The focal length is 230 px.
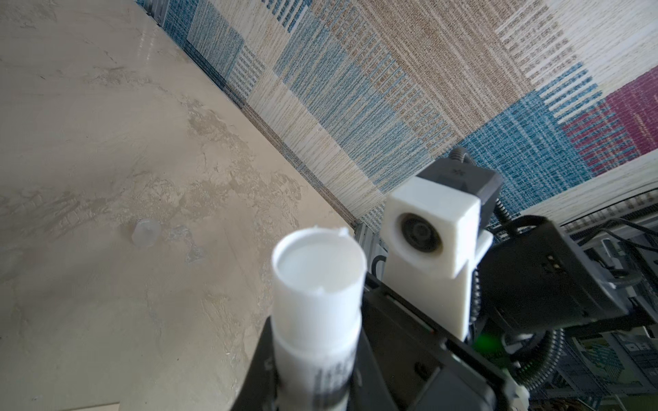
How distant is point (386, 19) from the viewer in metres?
0.429

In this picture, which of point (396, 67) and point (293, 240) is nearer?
point (293, 240)

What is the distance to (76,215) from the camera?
259 mm

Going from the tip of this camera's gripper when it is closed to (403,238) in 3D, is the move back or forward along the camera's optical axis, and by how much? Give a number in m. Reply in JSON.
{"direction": "forward", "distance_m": 0.018}

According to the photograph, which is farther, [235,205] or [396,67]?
[396,67]

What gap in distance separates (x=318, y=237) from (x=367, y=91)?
50.3 centimetres

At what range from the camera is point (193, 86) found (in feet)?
1.600

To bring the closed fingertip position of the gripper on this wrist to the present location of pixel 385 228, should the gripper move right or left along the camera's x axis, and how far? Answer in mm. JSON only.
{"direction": "right", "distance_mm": 36}

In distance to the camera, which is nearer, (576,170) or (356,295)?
(356,295)

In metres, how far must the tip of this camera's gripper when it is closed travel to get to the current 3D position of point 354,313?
0.044

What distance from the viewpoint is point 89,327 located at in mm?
223

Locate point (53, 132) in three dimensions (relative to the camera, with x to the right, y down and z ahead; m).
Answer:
(-0.324, -0.077, 0.284)

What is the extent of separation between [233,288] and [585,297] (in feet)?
1.125

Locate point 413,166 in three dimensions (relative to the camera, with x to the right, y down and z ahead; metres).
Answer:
(0.230, -0.070, 0.542)

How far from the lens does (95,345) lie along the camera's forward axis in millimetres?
220

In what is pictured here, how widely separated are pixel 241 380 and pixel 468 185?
1.063 feet

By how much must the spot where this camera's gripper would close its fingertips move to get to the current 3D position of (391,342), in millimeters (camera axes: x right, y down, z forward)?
(39, 17, 21)

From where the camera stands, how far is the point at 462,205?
88 mm

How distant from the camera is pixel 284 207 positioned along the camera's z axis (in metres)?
0.485

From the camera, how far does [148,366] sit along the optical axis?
23.7cm

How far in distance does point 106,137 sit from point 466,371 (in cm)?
44.8

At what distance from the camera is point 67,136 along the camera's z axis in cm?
29.2

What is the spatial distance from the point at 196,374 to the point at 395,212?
288 millimetres

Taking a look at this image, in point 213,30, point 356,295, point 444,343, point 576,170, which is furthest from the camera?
point 213,30

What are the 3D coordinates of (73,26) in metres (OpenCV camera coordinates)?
(-0.396, -0.264, 0.377)

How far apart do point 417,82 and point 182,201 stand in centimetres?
47.3

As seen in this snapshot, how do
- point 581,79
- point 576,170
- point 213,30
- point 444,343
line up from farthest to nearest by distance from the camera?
point 213,30 > point 576,170 > point 581,79 > point 444,343
